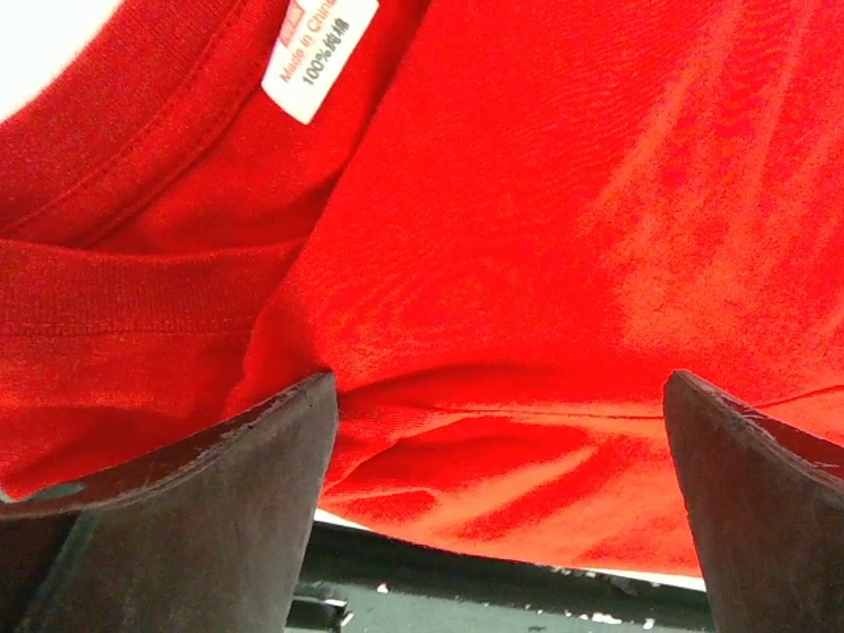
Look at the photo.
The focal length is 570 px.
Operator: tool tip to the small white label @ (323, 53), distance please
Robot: 8.7 cm.
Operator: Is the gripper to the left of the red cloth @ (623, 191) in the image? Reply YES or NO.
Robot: YES.
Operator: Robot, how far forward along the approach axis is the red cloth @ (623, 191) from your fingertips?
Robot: 3.6 cm.
